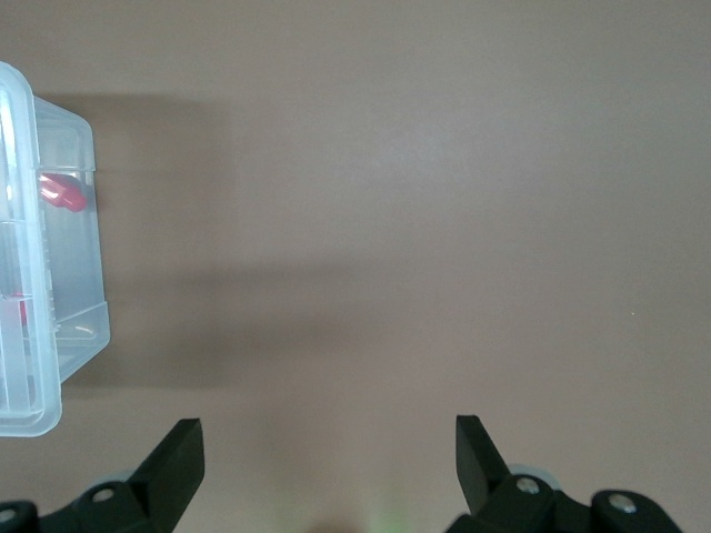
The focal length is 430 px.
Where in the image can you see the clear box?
(33, 379)

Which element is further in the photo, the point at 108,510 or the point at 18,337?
the point at 18,337

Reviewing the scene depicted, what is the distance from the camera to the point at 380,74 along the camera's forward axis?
1.888 feet

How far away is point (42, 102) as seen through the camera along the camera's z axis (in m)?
0.496

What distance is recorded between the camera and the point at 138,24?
565 mm

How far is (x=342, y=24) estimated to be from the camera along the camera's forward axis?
564 millimetres

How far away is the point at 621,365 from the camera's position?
25.07 inches

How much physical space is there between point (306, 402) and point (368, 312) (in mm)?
169

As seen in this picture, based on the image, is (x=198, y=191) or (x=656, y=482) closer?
(x=198, y=191)

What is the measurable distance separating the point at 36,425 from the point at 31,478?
0.329m

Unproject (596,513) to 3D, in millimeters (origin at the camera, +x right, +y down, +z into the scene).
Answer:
(54, 55, 96)

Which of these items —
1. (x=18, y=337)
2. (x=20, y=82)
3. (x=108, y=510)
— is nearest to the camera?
(x=108, y=510)

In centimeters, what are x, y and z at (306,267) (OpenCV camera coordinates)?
(-7.5, -0.2, 62.1)

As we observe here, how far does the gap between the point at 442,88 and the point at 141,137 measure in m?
0.417

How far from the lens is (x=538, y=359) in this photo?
63.7 cm

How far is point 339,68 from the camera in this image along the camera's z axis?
57.4 centimetres

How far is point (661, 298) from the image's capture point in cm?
62.0

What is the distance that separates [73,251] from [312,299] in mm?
321
